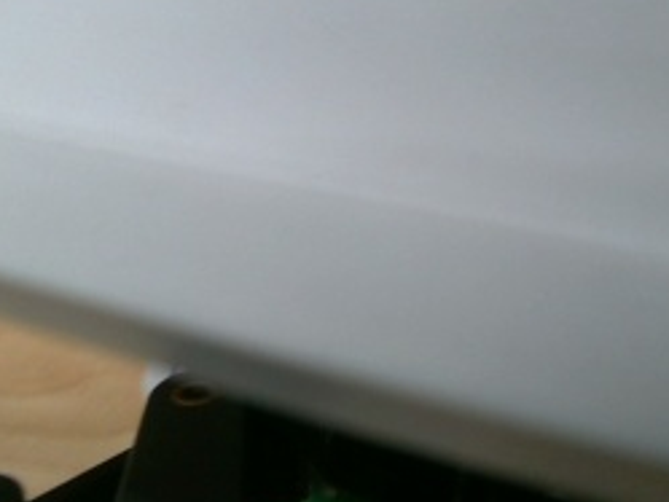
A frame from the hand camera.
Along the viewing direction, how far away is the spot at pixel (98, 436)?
21.0 cm
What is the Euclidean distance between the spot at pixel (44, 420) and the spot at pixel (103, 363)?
2.8 cm
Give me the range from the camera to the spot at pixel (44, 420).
21.7 cm
